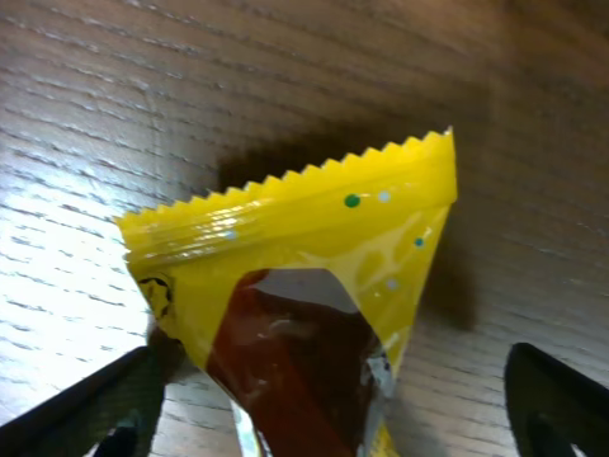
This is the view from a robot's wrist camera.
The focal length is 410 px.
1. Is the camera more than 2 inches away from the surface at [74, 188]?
yes
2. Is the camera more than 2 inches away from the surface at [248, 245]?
yes
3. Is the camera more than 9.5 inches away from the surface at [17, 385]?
no
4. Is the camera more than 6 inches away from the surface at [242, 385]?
no
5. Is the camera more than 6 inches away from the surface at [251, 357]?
no
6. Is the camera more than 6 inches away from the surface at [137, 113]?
no
